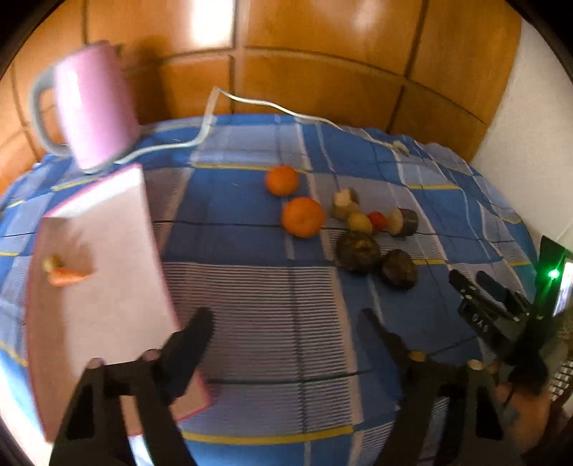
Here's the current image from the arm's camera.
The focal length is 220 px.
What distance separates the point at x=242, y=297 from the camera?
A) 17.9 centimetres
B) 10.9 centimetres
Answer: A)
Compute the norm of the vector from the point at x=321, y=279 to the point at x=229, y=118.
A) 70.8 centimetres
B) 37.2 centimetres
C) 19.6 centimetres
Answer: B)
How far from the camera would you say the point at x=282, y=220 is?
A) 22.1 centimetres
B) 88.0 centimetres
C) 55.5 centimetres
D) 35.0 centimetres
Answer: A)
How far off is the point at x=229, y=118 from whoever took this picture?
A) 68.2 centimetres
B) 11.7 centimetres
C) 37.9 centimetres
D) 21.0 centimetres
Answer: C)
